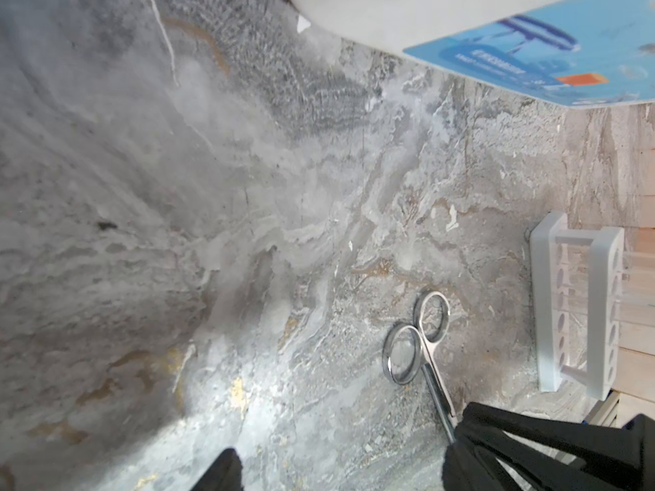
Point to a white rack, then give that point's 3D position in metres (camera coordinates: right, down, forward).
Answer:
(549, 301), at (0.182, 0.043, 0.268)

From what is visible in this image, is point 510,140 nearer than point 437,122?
No

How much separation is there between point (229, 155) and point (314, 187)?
0.109ft

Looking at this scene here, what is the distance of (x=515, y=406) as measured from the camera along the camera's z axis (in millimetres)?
277

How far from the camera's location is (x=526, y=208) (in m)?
0.25

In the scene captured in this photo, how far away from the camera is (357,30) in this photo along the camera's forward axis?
0.373 feet

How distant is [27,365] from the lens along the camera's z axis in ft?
0.27

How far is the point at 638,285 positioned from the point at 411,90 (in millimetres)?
653

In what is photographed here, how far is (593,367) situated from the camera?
262mm

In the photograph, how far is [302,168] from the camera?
0.414ft

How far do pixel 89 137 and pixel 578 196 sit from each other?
1.226ft

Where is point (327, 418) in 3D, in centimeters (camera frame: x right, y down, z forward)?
(0.0, 7.2, 14.4)

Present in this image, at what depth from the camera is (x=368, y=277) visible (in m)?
0.15

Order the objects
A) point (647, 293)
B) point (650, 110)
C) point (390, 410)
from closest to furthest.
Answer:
point (390, 410), point (650, 110), point (647, 293)

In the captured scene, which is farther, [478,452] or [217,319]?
[478,452]

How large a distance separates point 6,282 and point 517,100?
26.0 centimetres

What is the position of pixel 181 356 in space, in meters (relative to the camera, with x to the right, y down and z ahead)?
(-0.045, 0.033, 0.105)

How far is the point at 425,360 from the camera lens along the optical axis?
185mm
